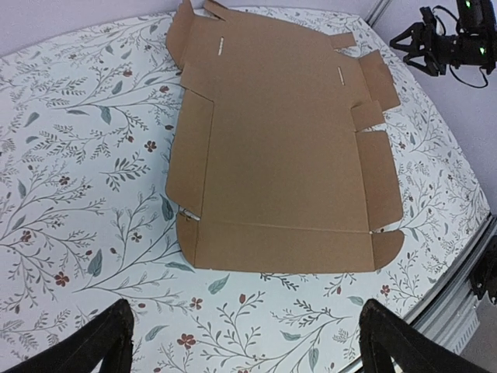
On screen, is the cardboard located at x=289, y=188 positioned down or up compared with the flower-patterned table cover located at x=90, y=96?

Down.

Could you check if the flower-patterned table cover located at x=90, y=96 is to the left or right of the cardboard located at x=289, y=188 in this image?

Left.

